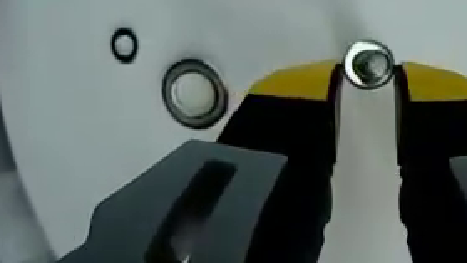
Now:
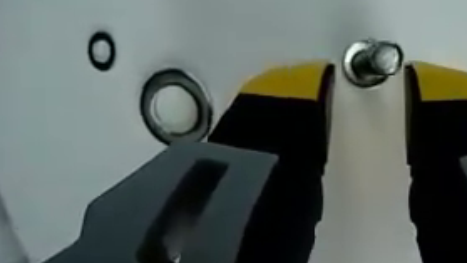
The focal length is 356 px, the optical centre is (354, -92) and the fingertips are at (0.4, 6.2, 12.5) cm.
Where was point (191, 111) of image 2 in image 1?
[209, 95]
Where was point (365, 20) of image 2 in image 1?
[362, 19]
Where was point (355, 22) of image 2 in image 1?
[353, 21]
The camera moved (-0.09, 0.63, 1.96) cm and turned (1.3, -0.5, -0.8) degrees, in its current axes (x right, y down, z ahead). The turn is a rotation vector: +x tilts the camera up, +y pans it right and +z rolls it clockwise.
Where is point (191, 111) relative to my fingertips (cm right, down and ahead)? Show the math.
Match in image 1: (209, 95)
Lens distortion: too large to triangulate
Estimated depth: about 12.0 cm
Right of the camera: about -6.9 cm
Down from the camera: about 8.5 cm
From the fingertips = (right, down, depth) - fingertips = (-6.9, 8.5, 12.0) - (0.4, 6.2, 12.5) = (-7.3, 2.3, -0.5) cm
Between the fingers? no
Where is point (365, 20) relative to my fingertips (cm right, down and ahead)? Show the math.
Match in image 1: (362, 19)
Lens distortion: small
Corrected for the turn = (362, 19) rotated by (-1.3, 0.5, 0.8) degrees = (364, 28)
Parallax in y = 28 - 20 = 8 px, too small to triangulate
Estimated depth: about 14.4 cm
Right of the camera: about 0.5 cm
Down from the camera: about 4.7 cm
From the fingertips = (right, down, depth) - fingertips = (0.5, 4.7, 14.4) - (0.4, 6.2, 12.5) = (0.1, -1.5, 1.9) cm
Between the fingers? no
